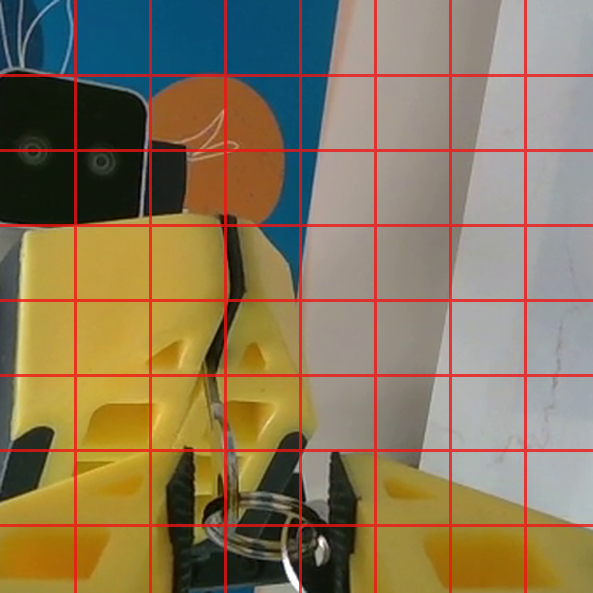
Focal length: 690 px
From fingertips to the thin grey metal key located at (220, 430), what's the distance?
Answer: Looks like 13 millimeters.
